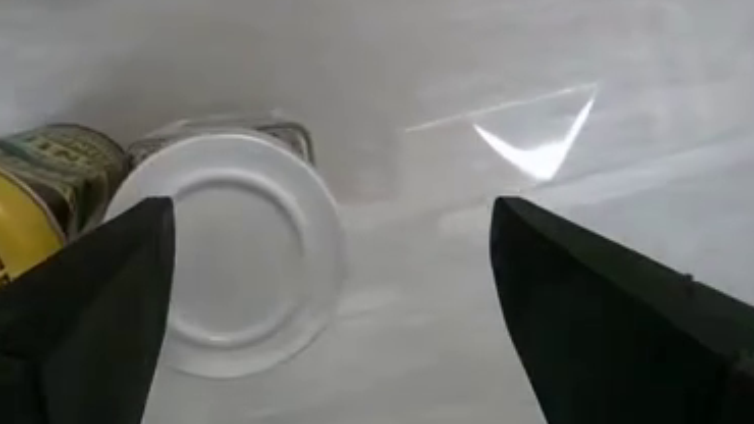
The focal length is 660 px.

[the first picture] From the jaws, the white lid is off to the left as seen in the photo.
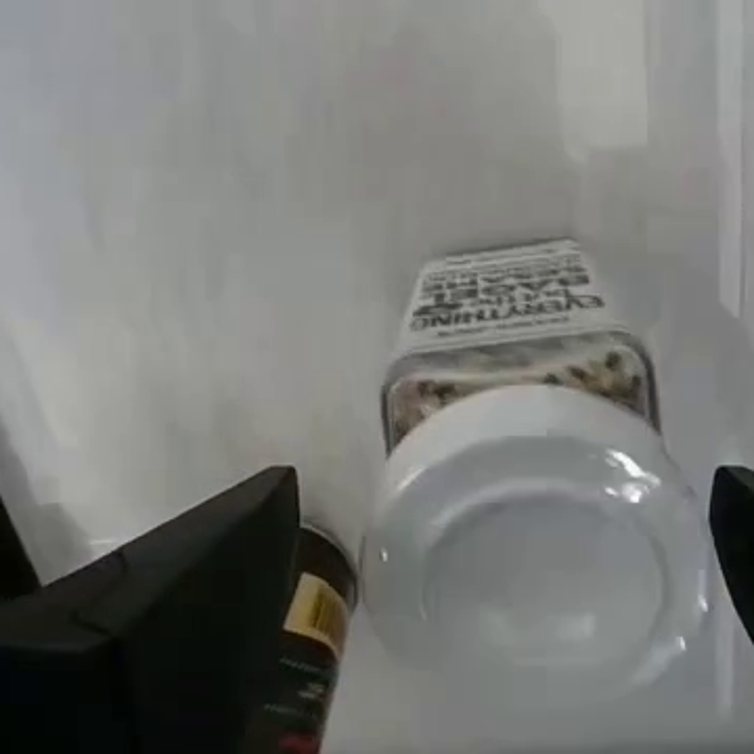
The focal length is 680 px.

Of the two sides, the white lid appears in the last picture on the right.
